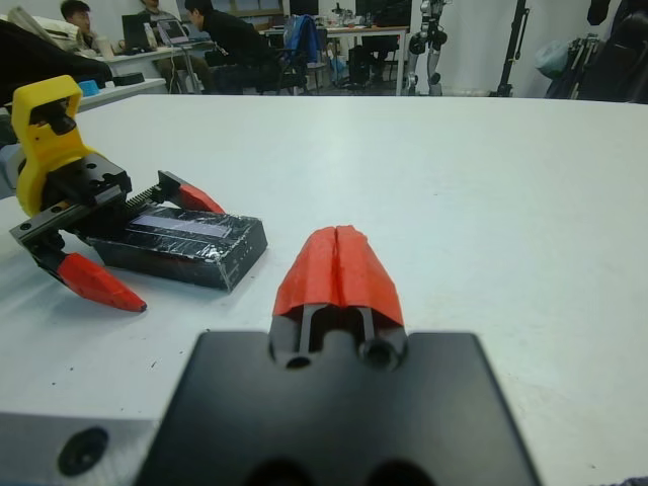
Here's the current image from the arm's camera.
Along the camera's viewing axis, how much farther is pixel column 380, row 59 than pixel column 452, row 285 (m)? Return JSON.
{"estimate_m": 2.330}
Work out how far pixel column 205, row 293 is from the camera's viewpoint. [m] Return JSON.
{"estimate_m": 0.202}
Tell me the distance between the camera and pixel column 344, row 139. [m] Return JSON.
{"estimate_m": 0.460}
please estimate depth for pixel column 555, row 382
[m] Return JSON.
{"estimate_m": 0.140}
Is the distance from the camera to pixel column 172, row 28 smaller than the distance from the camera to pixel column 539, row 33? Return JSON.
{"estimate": false}
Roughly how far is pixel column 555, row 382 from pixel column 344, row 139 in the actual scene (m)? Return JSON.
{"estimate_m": 0.411}
